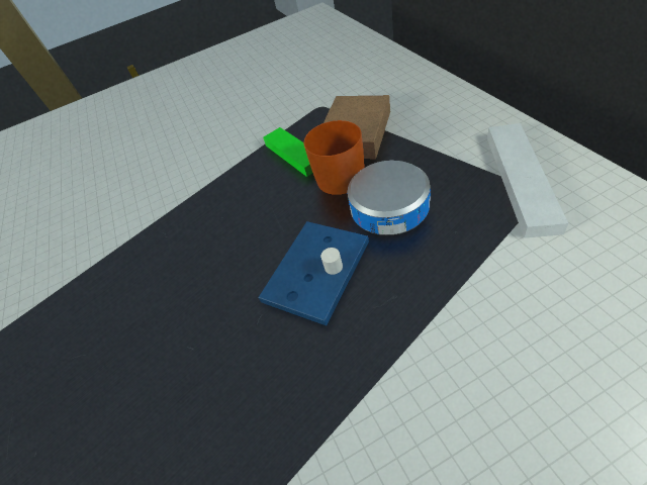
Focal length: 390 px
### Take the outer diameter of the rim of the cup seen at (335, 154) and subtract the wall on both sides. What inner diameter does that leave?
approximately 6.3 cm

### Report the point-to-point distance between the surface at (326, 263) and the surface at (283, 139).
approximately 23.3 cm

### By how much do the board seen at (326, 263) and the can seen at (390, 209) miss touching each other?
approximately 0.9 cm

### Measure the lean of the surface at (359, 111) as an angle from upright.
approximately 90 deg

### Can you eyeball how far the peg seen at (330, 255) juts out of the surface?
approximately 1.9 cm

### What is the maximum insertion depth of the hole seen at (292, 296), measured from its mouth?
approximately 0.3 cm

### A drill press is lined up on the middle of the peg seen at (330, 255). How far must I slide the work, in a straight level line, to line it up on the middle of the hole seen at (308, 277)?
approximately 2.7 cm

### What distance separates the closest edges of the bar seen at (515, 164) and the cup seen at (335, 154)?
approximately 14.8 cm

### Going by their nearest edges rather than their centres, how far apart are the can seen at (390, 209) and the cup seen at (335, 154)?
approximately 0.7 cm

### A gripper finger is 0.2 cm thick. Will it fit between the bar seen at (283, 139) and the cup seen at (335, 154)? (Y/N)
Y

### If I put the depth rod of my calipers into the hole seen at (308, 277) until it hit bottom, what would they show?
approximately 0.4 cm

